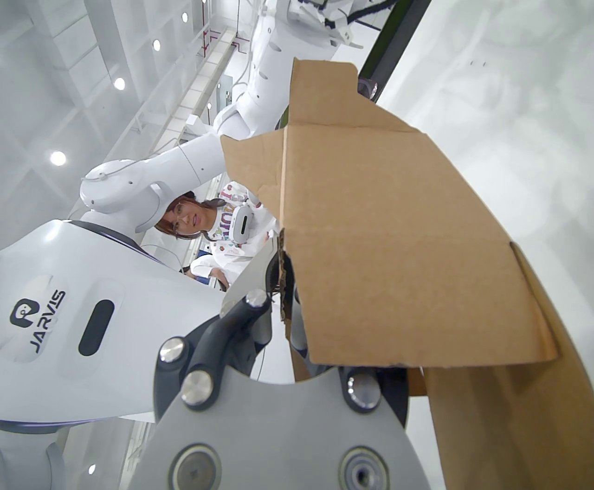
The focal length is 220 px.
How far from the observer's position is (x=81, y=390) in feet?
0.816

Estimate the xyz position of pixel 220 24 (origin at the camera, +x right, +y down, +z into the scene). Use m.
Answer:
(-1.795, -5.512, 5.481)

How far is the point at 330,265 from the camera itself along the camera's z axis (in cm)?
6.6

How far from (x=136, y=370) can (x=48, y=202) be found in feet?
16.431

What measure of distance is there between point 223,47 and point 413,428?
760.8cm

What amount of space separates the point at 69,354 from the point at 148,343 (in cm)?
8.9

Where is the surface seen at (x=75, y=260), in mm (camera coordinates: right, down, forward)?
(-290, 36, 285)

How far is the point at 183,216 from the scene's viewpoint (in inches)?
33.66

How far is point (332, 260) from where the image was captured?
67mm

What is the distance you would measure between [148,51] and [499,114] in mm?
6435

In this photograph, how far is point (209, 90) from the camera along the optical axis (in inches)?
216.79

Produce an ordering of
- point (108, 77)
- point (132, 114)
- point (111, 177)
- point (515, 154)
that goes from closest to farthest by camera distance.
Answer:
1. point (515, 154)
2. point (111, 177)
3. point (108, 77)
4. point (132, 114)

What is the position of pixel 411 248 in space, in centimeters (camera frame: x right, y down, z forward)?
(4.0, 0.5, 7.1)

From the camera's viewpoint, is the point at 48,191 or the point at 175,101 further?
the point at 175,101

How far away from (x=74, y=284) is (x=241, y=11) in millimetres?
7534

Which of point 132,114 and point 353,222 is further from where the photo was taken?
point 132,114

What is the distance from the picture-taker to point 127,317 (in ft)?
0.983

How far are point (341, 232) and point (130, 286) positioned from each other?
356mm

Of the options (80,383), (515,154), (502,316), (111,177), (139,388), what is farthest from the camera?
(111,177)

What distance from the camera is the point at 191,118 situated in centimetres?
520.2

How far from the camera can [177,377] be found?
63 mm

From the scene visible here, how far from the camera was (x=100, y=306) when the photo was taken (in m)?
0.280

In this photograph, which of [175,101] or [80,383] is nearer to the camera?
[80,383]
